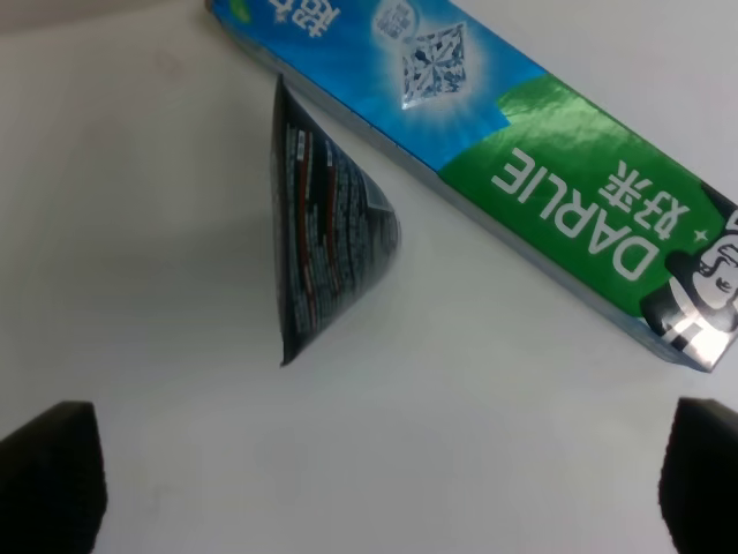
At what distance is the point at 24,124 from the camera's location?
32.8 centimetres

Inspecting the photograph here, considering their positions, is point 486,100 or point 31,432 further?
point 486,100

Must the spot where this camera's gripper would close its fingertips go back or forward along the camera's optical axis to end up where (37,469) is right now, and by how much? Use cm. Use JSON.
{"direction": "back", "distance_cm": 2.3}

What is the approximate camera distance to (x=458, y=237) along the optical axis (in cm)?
30.8

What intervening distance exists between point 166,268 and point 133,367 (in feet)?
0.157

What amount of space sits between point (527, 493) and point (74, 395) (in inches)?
8.20

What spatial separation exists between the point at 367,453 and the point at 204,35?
0.661ft

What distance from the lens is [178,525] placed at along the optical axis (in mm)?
320

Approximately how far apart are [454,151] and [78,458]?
190 mm

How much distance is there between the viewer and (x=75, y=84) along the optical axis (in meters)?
0.326

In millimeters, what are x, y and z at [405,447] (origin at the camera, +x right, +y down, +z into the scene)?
(14, 75, 311)

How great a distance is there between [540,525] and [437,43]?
0.672ft

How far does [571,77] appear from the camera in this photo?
304mm

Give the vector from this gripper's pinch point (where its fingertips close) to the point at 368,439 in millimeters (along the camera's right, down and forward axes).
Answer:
(-4, 42, 192)

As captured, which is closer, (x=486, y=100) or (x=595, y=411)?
(x=486, y=100)

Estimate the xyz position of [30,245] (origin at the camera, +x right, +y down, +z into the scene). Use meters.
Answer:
(-0.158, -0.015, 0.327)

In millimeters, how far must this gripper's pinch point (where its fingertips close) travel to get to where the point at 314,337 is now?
87

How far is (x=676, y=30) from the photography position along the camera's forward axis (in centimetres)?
30.1

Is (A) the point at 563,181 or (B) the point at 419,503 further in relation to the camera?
(B) the point at 419,503

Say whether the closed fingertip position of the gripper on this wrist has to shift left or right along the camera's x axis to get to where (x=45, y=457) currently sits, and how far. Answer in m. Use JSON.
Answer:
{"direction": "left", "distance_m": 0.048}

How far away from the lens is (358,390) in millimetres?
312

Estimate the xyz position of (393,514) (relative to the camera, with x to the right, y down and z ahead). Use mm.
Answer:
(9, 104, 311)

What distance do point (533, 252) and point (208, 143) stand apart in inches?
6.03

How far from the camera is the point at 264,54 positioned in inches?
11.37

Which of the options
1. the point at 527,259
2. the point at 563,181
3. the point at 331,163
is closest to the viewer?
the point at 331,163

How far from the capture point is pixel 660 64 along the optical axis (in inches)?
11.87

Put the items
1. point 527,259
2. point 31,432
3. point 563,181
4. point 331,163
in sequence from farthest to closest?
point 527,259, point 563,181, point 331,163, point 31,432
